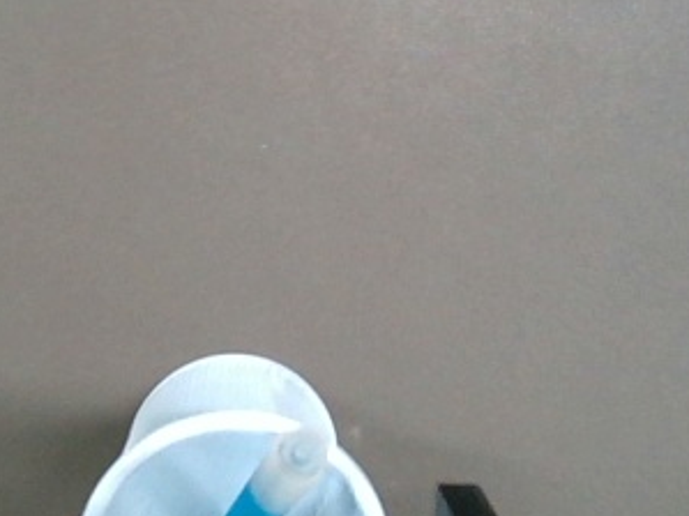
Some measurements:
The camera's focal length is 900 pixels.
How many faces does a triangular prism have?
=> Five faces
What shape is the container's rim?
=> The rim is rounded, like part of a circle.
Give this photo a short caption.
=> Pale container on a plain surface
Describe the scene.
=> A plain grey-brown surface fills most of the view. At the bottom left is a pale, whitish container with a blue item with a translucent white end inside it. A small black object pokes in at the bottom edge, right of centre.
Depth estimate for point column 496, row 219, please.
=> 0.360 m
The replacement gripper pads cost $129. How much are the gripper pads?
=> $129
